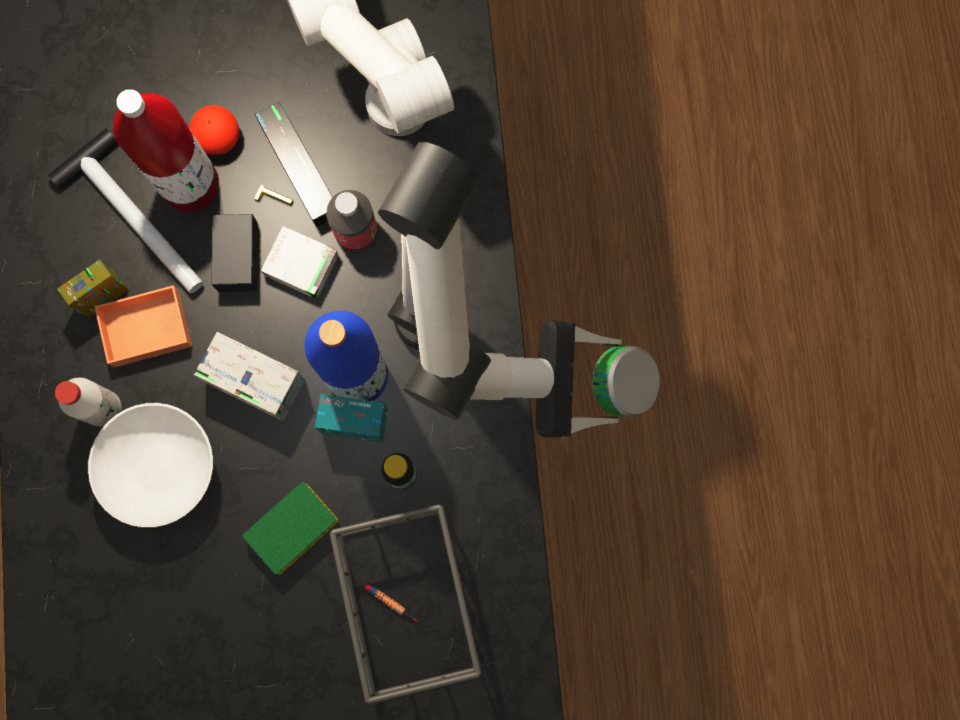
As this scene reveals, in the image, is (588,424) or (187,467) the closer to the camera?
(588,424)

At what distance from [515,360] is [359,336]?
23.6 cm

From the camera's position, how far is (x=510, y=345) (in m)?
1.71

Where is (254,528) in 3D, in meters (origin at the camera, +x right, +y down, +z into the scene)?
(-0.313, 0.234, 1.629)

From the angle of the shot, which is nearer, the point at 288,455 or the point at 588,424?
the point at 588,424

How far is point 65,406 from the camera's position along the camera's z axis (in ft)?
5.13

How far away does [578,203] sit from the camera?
102.52 inches

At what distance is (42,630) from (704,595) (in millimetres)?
1359

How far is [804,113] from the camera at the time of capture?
8.673ft

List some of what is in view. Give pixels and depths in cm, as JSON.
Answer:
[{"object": "sponge", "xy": [290, 528], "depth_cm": 162.9}]

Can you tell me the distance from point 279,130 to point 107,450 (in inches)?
20.59

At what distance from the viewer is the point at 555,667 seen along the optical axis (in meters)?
1.63

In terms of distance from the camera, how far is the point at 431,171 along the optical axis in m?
1.06

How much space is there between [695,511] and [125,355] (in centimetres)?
128.9

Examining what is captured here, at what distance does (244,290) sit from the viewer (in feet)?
5.62

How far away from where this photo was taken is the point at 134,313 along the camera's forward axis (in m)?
1.71

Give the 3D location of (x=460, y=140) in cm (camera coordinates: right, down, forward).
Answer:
(-2.9, -33.0, 176.3)

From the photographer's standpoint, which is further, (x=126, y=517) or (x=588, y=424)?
(x=126, y=517)
